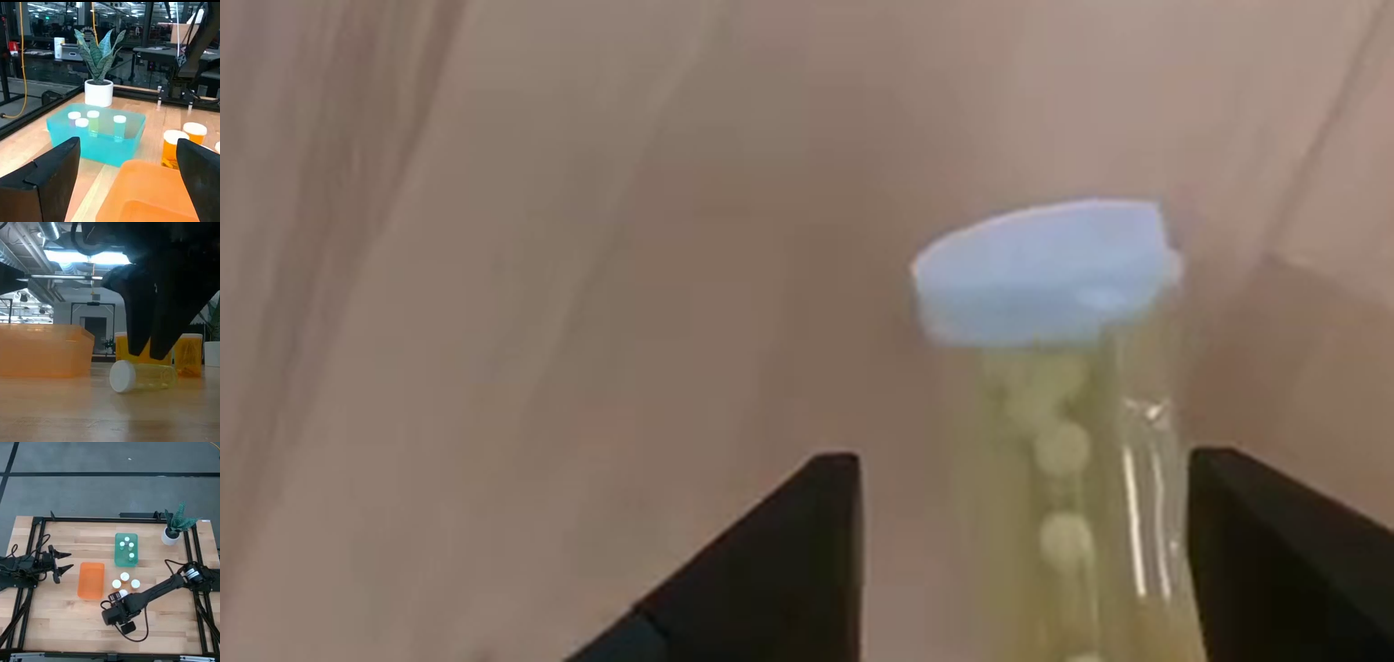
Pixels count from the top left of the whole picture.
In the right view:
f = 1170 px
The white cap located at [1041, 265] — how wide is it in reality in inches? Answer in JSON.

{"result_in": 0.6}

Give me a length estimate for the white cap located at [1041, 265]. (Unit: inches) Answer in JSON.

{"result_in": 1.2}

